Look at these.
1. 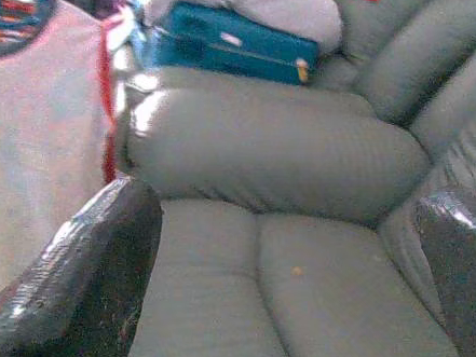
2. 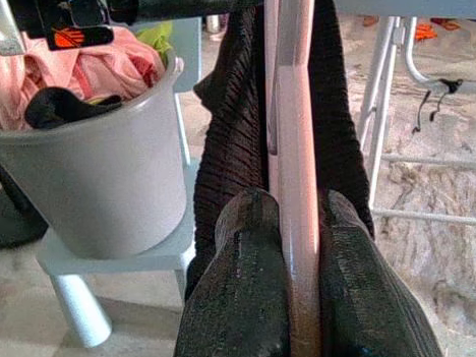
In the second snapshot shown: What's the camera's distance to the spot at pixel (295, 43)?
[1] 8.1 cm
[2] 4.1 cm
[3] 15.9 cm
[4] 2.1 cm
[1] 8.1 cm

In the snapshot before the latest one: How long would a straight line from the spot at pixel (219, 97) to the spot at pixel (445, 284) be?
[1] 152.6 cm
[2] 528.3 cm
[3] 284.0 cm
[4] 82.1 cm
[4] 82.1 cm

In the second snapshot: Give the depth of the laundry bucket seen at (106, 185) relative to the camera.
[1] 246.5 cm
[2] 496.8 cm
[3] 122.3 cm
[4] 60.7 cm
[4] 60.7 cm

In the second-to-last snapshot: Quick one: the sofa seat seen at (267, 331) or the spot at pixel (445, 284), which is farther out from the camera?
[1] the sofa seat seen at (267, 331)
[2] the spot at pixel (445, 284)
[1] the sofa seat seen at (267, 331)

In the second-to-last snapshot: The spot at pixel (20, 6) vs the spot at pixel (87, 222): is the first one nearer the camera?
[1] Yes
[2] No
[2] No

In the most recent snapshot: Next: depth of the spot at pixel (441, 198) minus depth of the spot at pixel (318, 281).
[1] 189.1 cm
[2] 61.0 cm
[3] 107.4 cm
[3] 107.4 cm

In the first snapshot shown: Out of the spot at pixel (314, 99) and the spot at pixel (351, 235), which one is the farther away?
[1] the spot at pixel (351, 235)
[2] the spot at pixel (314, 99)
[2] the spot at pixel (314, 99)

